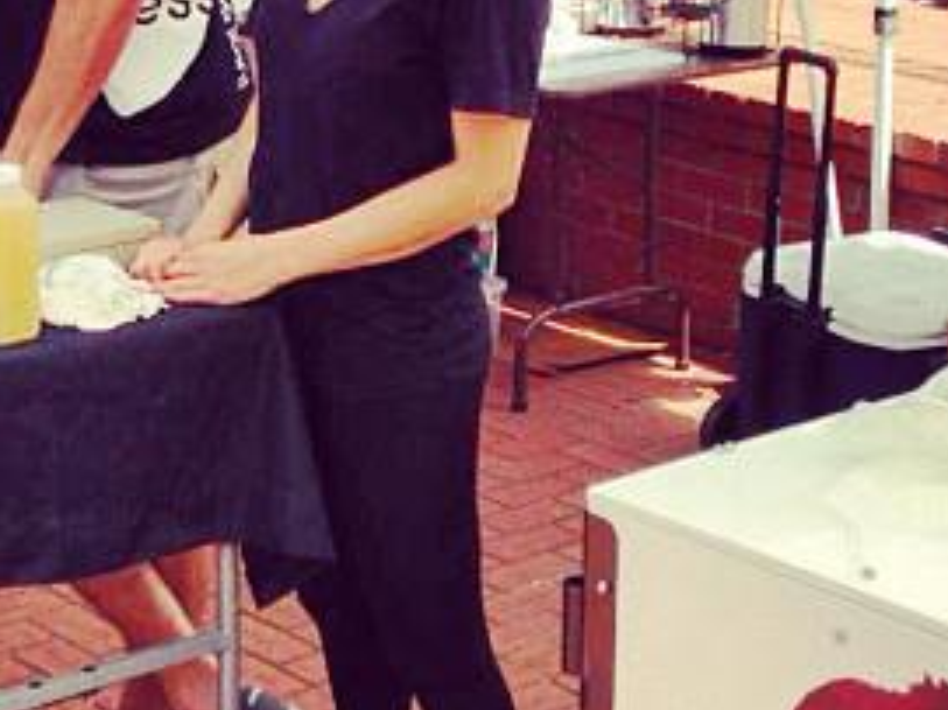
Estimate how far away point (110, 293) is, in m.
3.262
